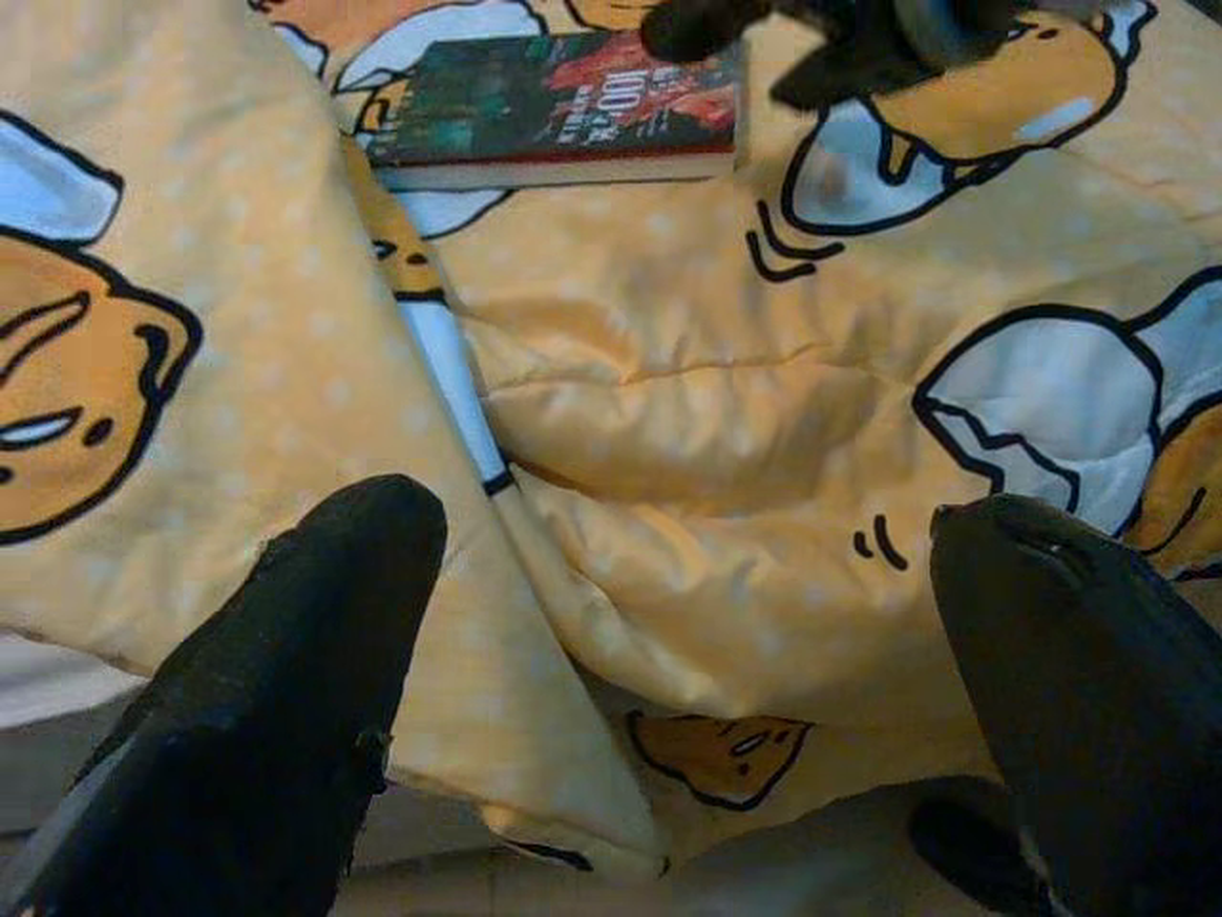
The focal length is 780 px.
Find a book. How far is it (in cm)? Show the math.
Position in the image: (537, 109)
Edges: (387, 116), (738, 101)
Span in the image = √((738 − 387)² + (116 − 101)²) = 351 px
Actual span ≈ 19.5 cm
Depth = focal length × actual span ÷ span in the image = 780 × 19.5 ÷ 351 = 43.3 cm
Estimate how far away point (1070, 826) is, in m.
0.07
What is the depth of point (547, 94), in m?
0.43
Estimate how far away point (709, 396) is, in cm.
32.5
